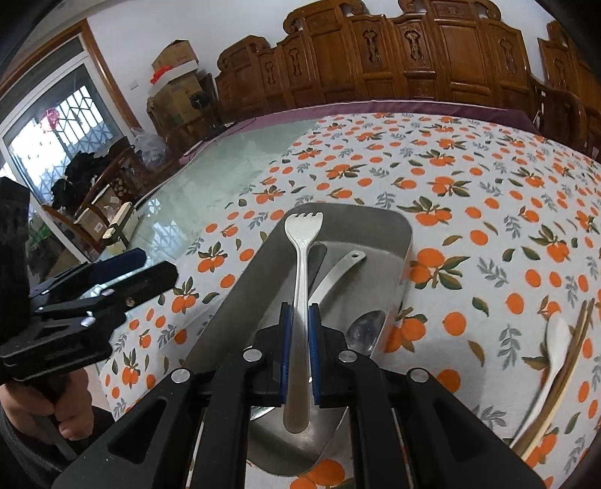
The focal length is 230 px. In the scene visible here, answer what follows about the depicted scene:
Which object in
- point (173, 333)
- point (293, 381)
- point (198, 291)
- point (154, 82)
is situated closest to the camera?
point (293, 381)

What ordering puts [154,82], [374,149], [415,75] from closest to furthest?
[374,149], [415,75], [154,82]

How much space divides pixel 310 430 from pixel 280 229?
7.06 inches

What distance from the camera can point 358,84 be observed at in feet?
3.109

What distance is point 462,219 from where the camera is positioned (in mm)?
211

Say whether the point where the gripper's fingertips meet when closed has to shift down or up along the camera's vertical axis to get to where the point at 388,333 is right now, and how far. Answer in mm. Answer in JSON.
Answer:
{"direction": "down", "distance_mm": 24}

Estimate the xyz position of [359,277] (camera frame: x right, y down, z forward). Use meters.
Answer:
(0.056, 0.022, 0.211)

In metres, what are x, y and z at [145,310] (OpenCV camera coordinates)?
(-0.236, 0.086, 0.292)

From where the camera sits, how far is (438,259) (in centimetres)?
19.4

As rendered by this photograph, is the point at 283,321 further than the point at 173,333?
No

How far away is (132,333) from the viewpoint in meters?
0.267

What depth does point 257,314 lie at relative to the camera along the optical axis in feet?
0.698

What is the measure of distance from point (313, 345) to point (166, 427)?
64mm

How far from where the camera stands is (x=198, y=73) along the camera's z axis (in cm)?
145.1

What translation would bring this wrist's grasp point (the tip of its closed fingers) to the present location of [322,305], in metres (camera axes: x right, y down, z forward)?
(0.020, 0.010, 0.076)

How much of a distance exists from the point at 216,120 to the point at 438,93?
164.2 cm

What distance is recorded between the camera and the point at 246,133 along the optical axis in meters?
0.742

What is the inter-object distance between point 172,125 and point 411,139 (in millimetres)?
1899

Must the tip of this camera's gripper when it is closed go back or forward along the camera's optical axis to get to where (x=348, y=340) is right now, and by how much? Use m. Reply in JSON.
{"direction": "forward", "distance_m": 0.045}

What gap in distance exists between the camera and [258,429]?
0.147 m

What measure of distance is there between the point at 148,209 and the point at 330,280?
66.7 centimetres

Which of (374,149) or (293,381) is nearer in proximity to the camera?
(293,381)

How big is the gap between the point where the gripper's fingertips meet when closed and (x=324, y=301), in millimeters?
82

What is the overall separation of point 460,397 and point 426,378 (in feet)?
0.351

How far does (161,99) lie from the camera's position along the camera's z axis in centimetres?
134.8

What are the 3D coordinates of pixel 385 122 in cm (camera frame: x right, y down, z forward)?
(19.5, -29.6, 43.7)

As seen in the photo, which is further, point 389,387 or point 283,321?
point 283,321
